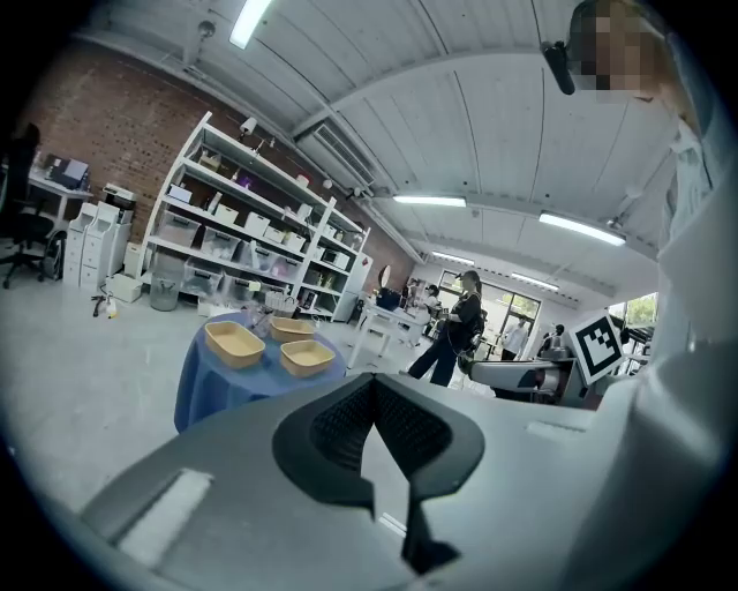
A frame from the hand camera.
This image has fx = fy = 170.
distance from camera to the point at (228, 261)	1.63 metres
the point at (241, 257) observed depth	1.72 metres
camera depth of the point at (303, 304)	2.83 metres
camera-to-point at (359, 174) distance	2.51 metres
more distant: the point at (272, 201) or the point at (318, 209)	The point at (318, 209)
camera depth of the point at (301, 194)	2.22 metres
